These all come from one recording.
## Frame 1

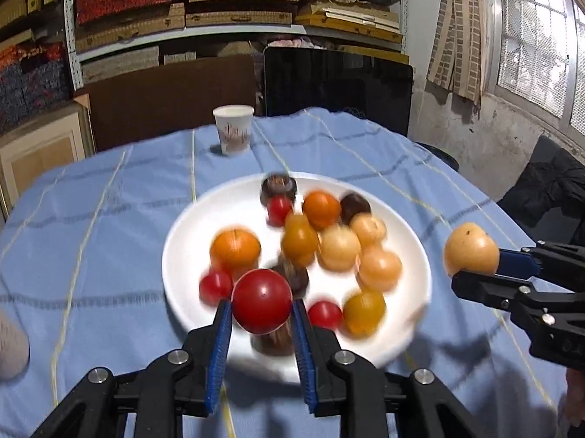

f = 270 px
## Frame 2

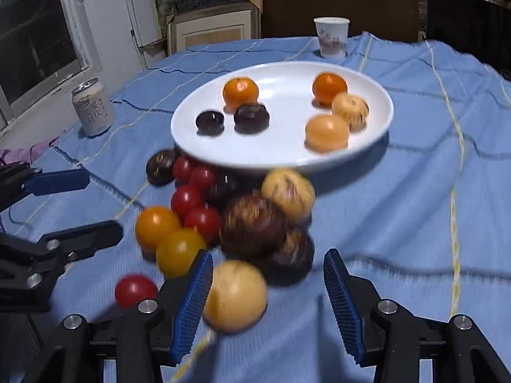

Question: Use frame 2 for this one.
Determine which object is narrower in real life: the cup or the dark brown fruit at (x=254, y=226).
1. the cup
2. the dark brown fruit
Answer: 2. the dark brown fruit

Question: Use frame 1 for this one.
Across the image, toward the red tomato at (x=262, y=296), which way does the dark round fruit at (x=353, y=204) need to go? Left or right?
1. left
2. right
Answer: 1. left

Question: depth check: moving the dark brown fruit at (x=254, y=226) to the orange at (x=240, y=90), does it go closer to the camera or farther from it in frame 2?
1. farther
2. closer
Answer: 1. farther

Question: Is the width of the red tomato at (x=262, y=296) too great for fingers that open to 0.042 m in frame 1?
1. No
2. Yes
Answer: 1. No

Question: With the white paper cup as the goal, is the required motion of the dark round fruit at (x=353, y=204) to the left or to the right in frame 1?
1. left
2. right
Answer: 1. left

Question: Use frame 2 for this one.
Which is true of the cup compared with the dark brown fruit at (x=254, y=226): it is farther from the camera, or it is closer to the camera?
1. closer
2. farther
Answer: 2. farther

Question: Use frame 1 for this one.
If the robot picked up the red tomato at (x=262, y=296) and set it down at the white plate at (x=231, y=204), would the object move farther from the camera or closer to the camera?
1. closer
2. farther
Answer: 2. farther

